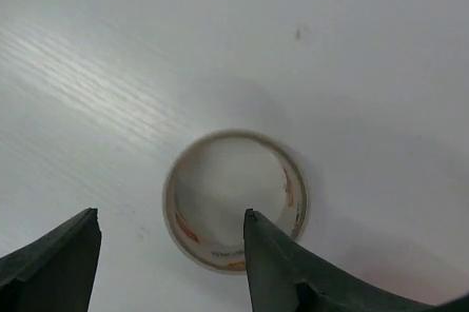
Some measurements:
Query: How far in front of the end effector tip, along its axis, is the grey tape roll at <295, 198> in m?
Result: 0.081
Query: Align with the grey tape roll at <295, 198>: left or right?
Result: right
